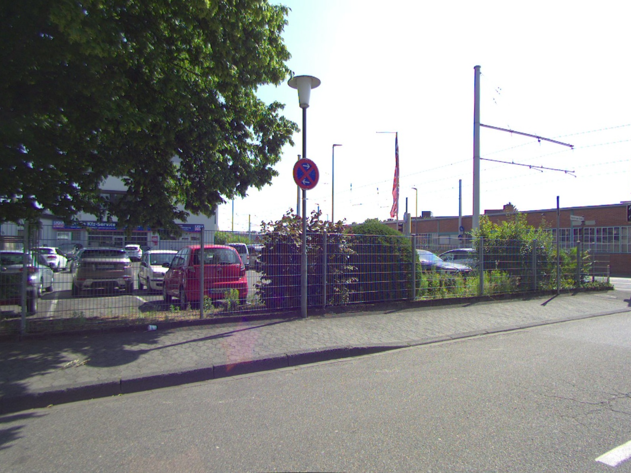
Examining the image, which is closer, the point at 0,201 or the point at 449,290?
the point at 0,201

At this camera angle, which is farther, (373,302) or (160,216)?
(373,302)

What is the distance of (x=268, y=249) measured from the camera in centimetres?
848

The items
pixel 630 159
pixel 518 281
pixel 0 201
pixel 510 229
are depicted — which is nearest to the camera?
pixel 0 201

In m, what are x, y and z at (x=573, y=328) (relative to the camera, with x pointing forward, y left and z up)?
(7.29, -4.77, -1.64)

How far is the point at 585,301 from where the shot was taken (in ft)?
34.8

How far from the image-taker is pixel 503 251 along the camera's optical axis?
488 inches

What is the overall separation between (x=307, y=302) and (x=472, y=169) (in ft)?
44.4

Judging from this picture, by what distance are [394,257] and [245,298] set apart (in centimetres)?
368

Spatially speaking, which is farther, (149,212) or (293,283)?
(293,283)

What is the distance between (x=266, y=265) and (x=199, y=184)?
2.32 m

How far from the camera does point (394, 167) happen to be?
71.6 ft

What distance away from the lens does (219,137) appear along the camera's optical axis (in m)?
7.19

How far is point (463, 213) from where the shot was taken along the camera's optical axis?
142ft

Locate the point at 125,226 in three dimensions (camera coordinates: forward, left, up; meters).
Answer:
(7.50, 3.71, 0.20)

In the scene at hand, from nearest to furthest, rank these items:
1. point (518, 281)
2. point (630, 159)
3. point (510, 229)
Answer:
point (518, 281) < point (510, 229) < point (630, 159)

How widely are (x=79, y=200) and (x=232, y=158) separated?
8.95 feet

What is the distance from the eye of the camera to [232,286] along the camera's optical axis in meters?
9.33

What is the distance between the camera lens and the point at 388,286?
9203 millimetres

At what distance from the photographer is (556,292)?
467 inches

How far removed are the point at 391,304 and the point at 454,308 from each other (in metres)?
1.44

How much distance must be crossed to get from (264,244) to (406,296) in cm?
352

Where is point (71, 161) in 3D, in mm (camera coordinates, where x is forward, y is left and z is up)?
(8609, 5495, 1614)
